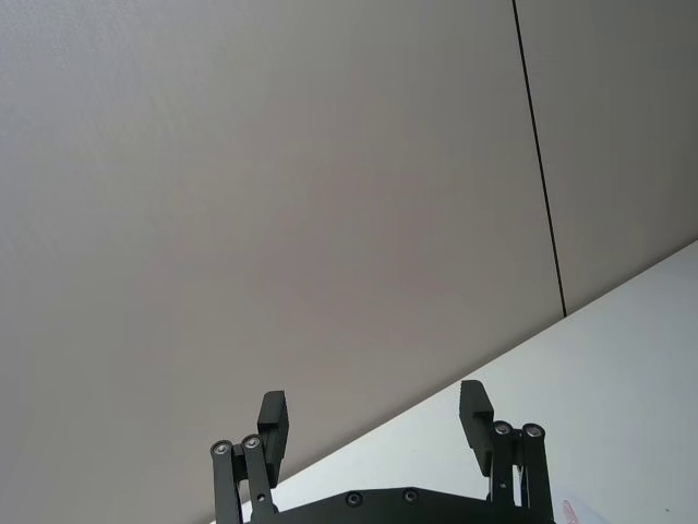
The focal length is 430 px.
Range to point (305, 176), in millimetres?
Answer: Approx. 398 millimetres
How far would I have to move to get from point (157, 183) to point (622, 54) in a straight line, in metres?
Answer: Approx. 0.582 metres
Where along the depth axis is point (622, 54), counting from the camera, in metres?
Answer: Approx. 0.546 metres
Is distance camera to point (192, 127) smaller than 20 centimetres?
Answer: No
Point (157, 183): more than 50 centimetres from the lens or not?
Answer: No
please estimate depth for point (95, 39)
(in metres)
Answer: Approx. 0.309 metres
